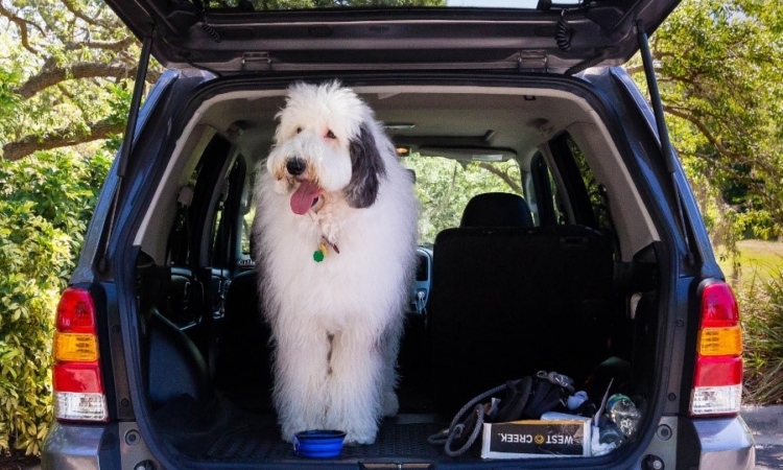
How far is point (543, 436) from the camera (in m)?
2.941
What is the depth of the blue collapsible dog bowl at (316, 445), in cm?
314.8
